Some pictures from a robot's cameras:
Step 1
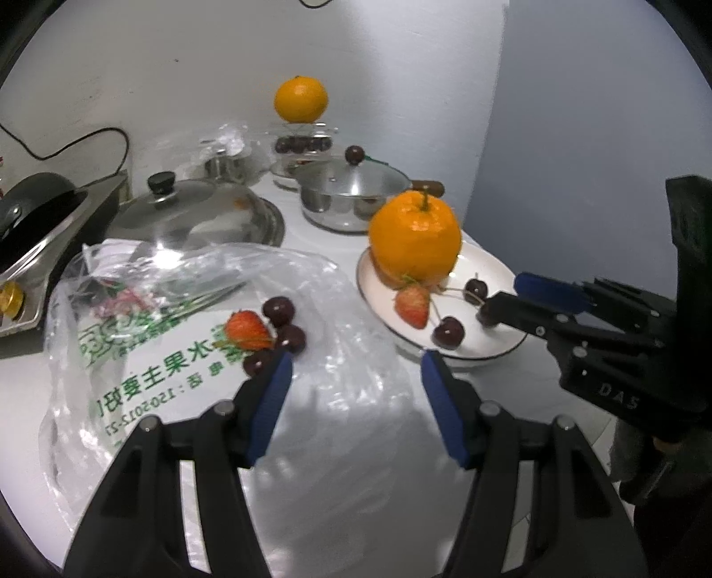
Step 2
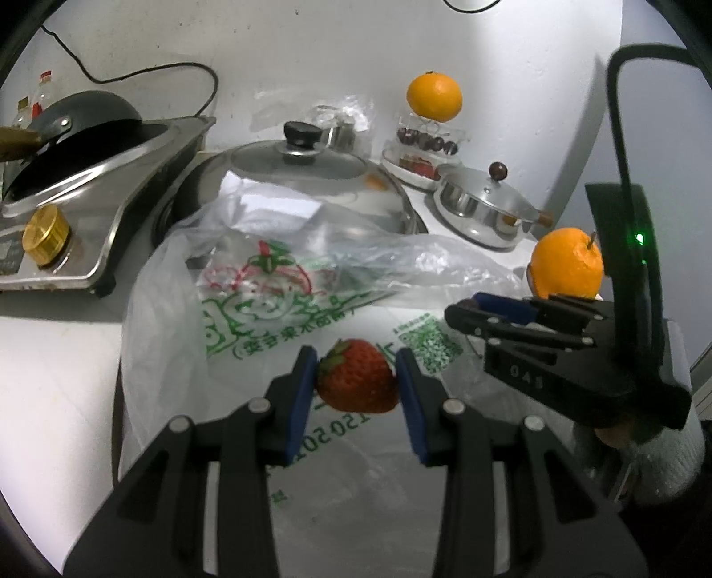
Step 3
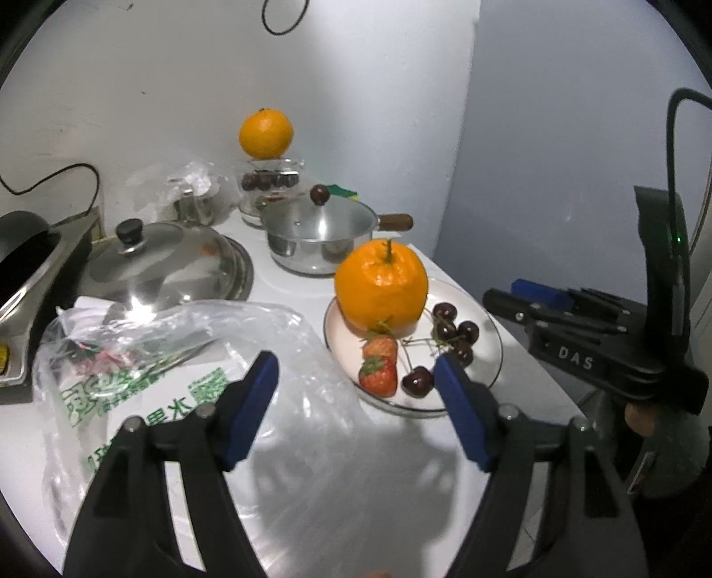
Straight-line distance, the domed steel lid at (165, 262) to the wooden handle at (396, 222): 0.331 m.
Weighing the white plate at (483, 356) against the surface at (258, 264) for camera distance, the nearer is the white plate at (483, 356).
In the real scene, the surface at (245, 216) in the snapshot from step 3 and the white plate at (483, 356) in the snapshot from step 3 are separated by 0.442 m, point to point.
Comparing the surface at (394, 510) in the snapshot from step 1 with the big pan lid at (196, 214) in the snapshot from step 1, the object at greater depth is the big pan lid at (196, 214) in the snapshot from step 1.
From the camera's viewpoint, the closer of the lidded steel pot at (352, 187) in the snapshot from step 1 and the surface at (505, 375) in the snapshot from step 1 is the surface at (505, 375) in the snapshot from step 1.
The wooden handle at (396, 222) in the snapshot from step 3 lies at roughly 0.410 m from the camera.
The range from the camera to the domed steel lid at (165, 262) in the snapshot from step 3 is 0.267 m.
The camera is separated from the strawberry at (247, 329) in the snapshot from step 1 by 0.202 m.
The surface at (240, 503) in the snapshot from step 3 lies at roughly 0.140 m from the camera.
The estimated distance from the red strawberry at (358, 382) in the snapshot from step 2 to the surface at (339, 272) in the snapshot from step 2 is 0.093 m.
